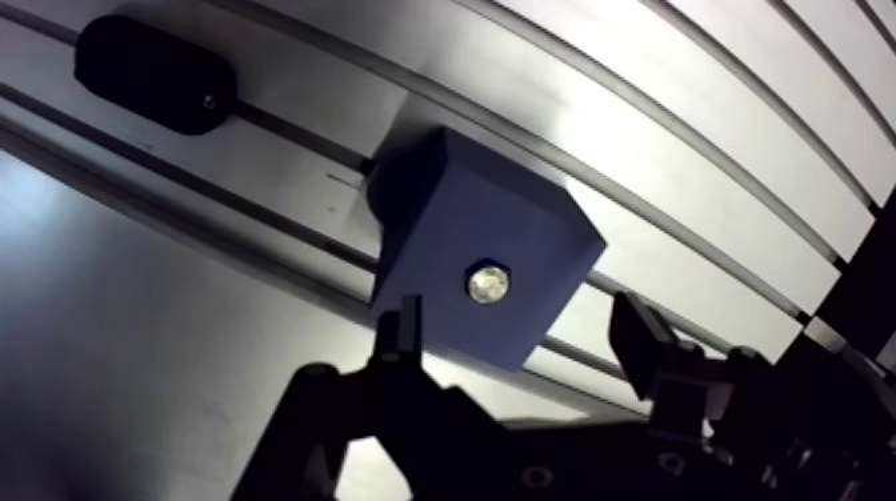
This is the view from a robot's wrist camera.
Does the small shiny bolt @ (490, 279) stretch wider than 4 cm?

No

